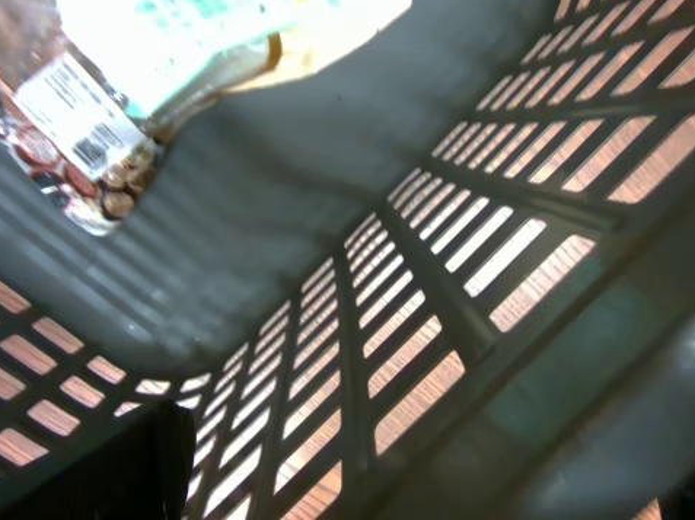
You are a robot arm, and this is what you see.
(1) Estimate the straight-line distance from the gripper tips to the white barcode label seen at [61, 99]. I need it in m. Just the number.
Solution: 0.238
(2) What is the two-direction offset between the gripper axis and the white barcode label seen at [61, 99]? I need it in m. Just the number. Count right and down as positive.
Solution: -0.168, -0.042
